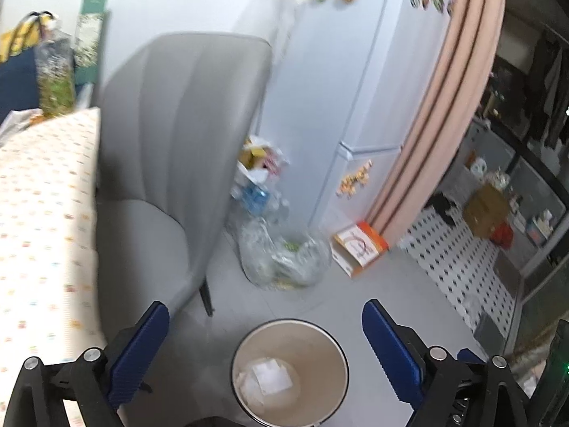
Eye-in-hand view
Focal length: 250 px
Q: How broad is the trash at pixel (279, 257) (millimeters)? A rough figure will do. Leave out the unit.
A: 349
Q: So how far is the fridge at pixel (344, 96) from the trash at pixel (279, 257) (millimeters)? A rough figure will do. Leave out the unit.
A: 622
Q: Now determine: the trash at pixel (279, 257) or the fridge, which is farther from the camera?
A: trash
